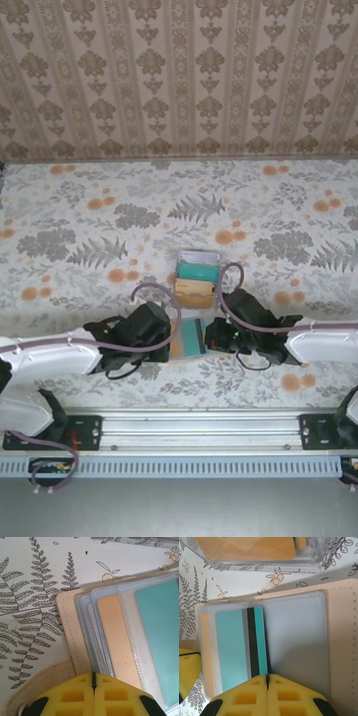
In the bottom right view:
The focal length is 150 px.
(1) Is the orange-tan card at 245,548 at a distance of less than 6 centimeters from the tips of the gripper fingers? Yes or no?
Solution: no
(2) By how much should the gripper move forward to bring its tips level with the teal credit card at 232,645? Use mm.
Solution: About 28 millimeters, forward only.
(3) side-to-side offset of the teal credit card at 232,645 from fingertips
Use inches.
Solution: Around 1.0 inches to the left.
